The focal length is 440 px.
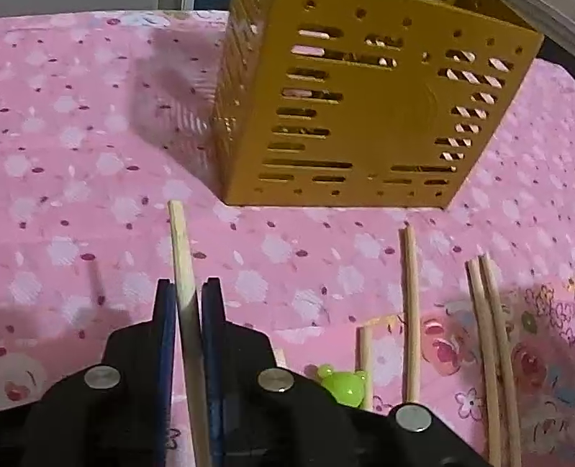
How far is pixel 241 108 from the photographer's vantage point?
0.202 meters

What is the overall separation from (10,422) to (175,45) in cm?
30.7

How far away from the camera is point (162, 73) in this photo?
289 millimetres

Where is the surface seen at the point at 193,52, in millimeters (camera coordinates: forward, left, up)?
(312, 68, 137)

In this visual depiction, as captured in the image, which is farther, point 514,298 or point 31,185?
point 514,298

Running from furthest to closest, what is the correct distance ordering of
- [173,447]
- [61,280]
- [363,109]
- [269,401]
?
1. [363,109]
2. [61,280]
3. [173,447]
4. [269,401]

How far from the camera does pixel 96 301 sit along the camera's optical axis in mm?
182

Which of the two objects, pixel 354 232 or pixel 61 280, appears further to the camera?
pixel 354 232

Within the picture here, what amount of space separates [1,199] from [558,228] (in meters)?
0.385

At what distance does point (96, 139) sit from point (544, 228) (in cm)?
32.3

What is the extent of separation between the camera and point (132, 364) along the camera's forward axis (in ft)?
0.270

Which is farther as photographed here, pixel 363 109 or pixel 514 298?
pixel 514 298

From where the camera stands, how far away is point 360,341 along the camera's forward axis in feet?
0.689

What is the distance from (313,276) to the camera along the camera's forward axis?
225mm

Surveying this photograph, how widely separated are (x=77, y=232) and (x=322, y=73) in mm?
138

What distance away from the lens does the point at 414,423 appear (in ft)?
0.235

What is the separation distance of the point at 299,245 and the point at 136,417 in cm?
16.8

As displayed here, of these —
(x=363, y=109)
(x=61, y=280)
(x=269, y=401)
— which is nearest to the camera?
(x=269, y=401)

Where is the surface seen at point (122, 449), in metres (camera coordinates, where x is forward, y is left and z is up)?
(0.065, 0.025, -0.037)

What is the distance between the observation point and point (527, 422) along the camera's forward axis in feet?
0.674

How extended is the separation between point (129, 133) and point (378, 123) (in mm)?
144

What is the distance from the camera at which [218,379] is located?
0.082 meters

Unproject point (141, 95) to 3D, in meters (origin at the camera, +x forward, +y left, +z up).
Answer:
(0.270, 0.094, 0.091)
